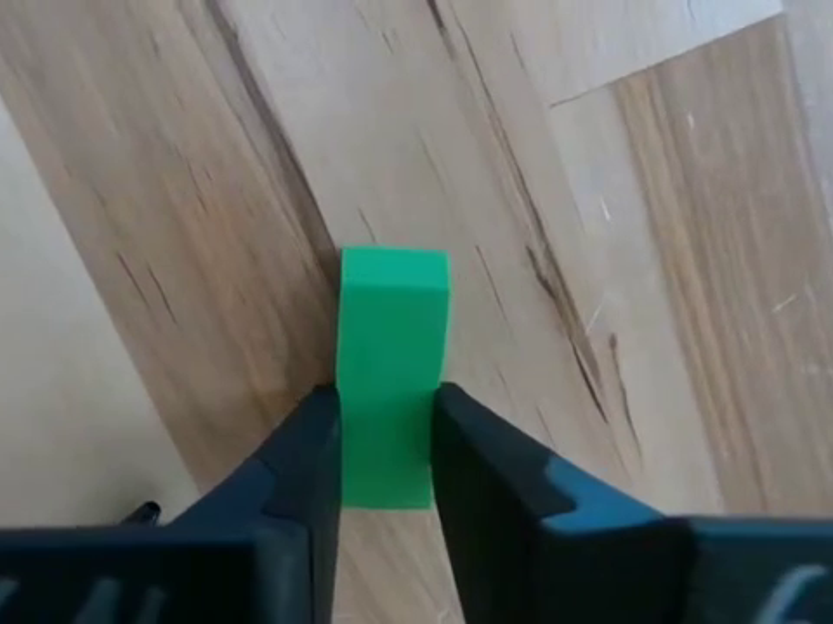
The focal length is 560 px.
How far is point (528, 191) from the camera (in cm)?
9.0
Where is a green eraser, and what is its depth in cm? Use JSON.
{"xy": [391, 390], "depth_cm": 9.3}
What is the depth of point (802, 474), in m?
0.106
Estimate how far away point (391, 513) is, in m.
0.102
